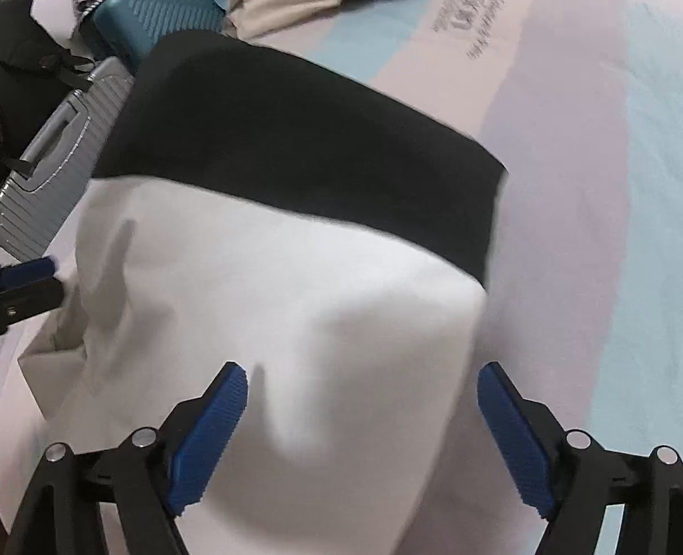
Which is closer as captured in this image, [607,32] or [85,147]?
[607,32]

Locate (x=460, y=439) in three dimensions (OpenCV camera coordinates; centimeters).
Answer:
(6.8, 9.4, 17.5)

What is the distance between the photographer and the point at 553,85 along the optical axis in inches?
10.93

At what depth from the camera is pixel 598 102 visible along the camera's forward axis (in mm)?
251

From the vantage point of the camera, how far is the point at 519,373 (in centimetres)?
18.0

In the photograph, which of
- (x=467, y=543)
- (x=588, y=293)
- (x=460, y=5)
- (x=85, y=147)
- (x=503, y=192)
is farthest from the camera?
(x=85, y=147)

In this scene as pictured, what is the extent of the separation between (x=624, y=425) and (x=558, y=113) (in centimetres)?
28.0

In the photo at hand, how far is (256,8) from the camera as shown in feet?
1.614

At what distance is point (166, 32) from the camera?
0.510 metres

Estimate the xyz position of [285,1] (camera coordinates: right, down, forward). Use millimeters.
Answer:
(-106, -481, 459)

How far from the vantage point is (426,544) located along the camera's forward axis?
151 millimetres

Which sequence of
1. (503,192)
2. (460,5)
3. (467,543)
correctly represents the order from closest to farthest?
(467,543) → (503,192) → (460,5)

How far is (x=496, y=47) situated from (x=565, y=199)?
258 mm

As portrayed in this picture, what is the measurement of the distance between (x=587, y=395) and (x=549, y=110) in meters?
0.264

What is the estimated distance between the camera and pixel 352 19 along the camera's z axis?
0.446 meters

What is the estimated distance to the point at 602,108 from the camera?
0.808 ft

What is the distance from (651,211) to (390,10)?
470 millimetres

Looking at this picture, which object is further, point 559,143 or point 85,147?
point 85,147

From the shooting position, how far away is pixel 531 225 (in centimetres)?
21.8

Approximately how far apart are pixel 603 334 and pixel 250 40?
0.702m

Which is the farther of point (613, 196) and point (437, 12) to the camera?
point (437, 12)

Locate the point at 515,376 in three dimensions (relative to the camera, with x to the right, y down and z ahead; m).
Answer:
(0.102, 0.059, 0.180)

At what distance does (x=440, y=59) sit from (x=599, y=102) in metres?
0.196
